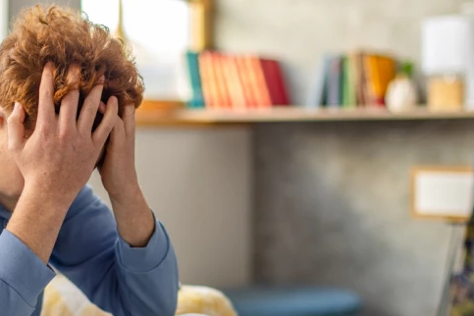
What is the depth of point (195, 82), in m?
3.289
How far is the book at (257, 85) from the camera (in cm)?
329.9
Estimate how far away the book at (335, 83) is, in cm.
310.4
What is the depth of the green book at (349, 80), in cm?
307.4
